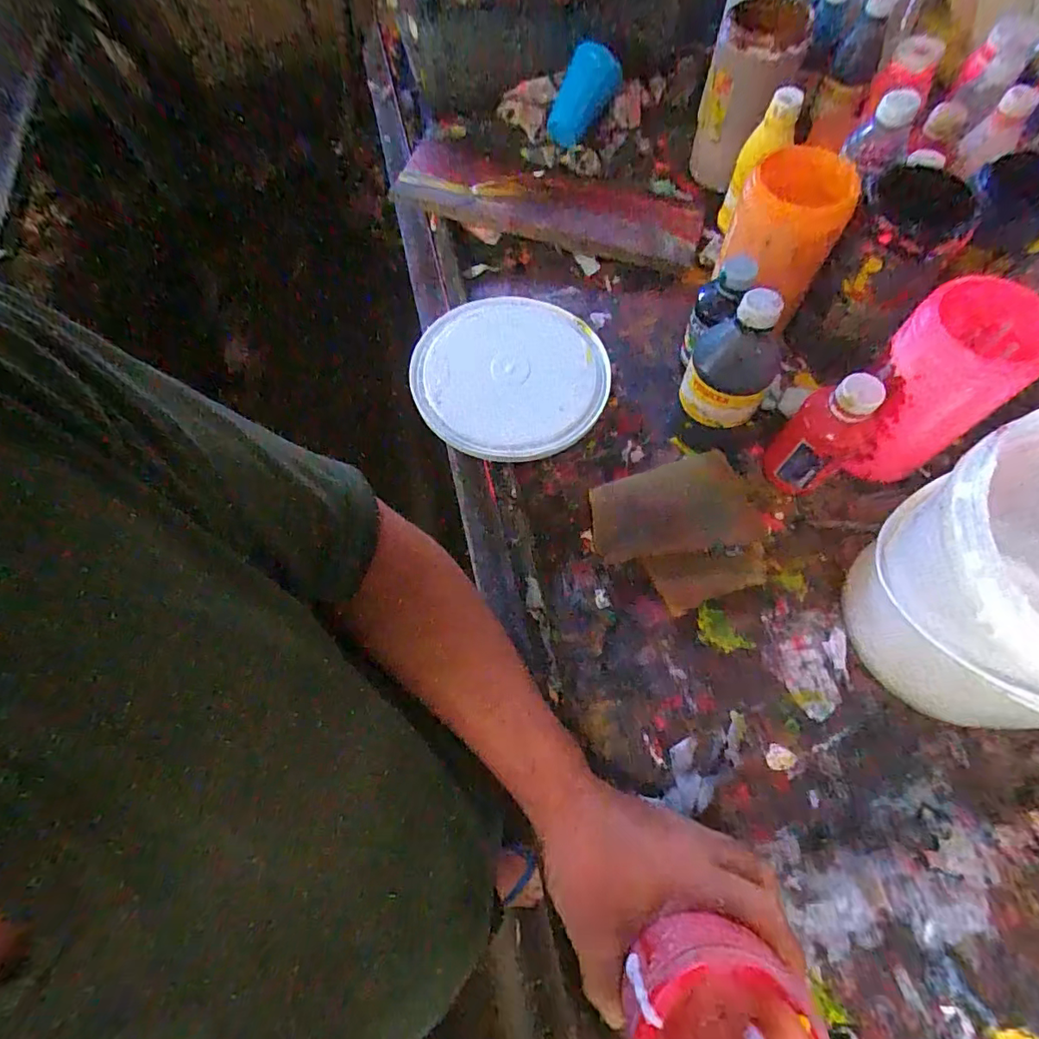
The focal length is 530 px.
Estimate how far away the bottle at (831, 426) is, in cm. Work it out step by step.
Opposite edges: (876, 376), (775, 488)
True span ≈ 12.9 cm
Span in pixels = √((876 − 775)² + (488 − 376)²) = 151 px
Depth = focal length × true span / span in pixels = 530 × 12.9 / 151 = 45.3 cm
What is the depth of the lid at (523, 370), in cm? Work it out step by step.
Opposite edges: (409, 379), (611, 379)
True span ≈ 20.5 cm
Span in pixels = 611 − 409 = 202 px
Depth = focal length × true span / span in pixels = 530 × 20.5 / 202 = 53.8 cm
